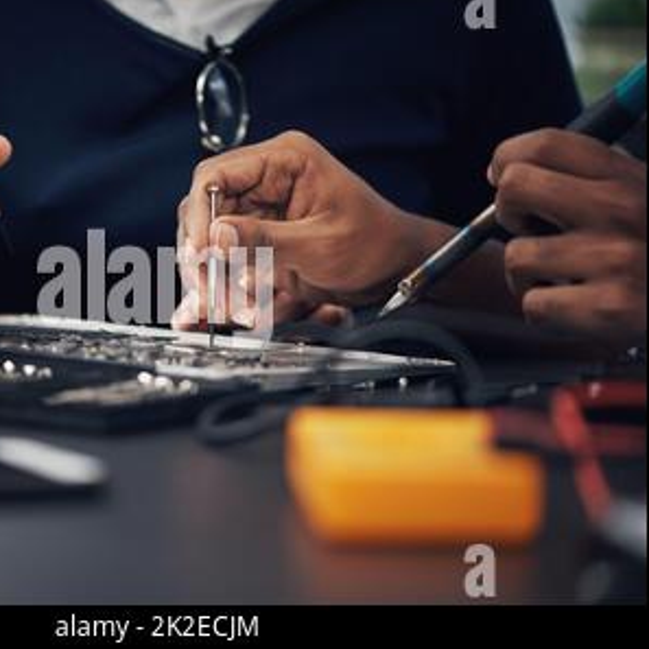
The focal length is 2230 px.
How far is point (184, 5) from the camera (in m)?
1.327
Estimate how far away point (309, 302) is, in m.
1.157
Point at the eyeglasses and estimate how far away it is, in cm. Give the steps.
Position in the image: (221, 101)
Edge pixels: (210, 38), (223, 151)
Span in pixels = √((223 - 210)² + (151 - 38)²) = 114 px
Real span ≈ 6.7 cm
Depth = focal length · real span / span in pixels = 2230 · 6.7 / 114 = 131.1 cm
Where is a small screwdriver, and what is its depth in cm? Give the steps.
Position in the image: (213, 269)
Edge pixels: (210, 346), (215, 186)
Span in pixels = √((215 - 210)² + (346 - 186)²) = 160 px
Real span ≈ 7.9 cm
Depth = focal length · real span / span in pixels = 2230 · 7.9 / 160 = 110.1 cm
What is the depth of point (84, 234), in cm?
131.2
